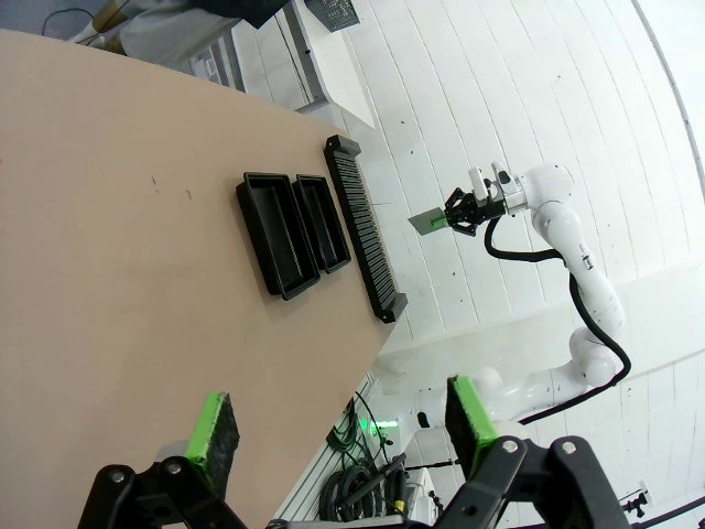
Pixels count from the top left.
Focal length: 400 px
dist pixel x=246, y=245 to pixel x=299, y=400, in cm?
I get 23.7 centimetres.

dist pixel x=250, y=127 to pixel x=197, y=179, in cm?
I get 20.1 centimetres.

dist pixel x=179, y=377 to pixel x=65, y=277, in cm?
I get 15.3 centimetres.

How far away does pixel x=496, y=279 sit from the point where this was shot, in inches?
About 79.8 inches.

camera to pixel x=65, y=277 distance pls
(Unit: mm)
The depth is 272 millimetres.

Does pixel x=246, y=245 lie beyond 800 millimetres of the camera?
no

